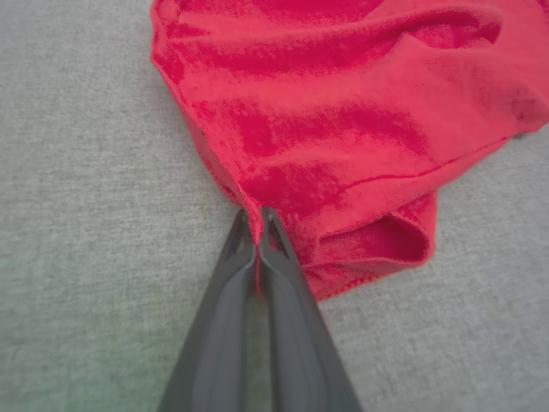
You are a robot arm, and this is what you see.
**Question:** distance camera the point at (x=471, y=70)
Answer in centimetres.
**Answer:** ~12.6 cm

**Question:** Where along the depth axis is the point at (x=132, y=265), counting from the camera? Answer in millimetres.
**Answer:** ~85 mm

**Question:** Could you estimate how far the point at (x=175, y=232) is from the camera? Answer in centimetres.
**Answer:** ~9.2 cm

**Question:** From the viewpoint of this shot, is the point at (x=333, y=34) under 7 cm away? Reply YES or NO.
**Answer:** NO

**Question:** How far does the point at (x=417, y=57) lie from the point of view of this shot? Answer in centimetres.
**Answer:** ~12.2 cm

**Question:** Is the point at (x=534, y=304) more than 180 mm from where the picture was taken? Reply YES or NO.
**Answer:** NO

